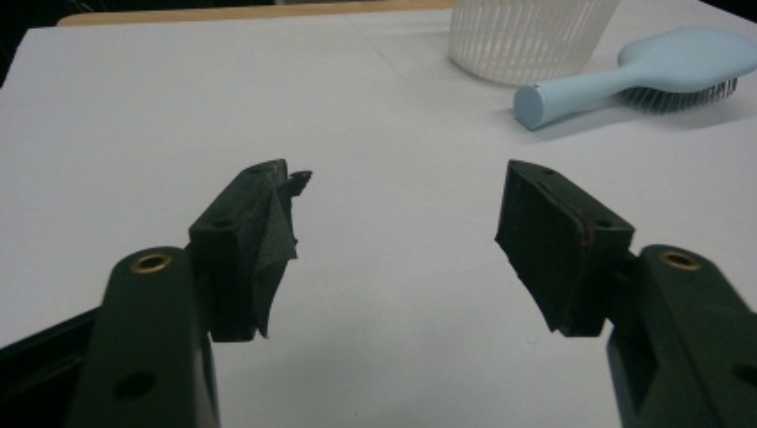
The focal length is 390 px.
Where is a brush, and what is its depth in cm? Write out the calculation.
Location: (682, 66)
Endpoints: (627, 46), (643, 110)
Size in the image = √((643 − 627)² + (110 − 46)²) = 66 px
Actual size ≈ 5.3 cm
Depth = focal length × actual size ÷ size in the image = 390 × 5.3 ÷ 66 = 31.3 cm
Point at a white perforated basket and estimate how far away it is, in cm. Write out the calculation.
Location: (524, 41)
Endpoints: (450, 42), (597, 42)
Size in the image = 597 − 450 = 147 px
Actual size ≈ 11.6 cm
Depth = focal length × actual size ÷ size in the image = 390 × 11.6 ÷ 147 = 30.8 cm
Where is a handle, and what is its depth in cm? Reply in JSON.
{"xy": [547, 98], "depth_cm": 25.6}
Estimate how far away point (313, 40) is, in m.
0.356
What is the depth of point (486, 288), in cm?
17.5
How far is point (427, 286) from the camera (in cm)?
17.2
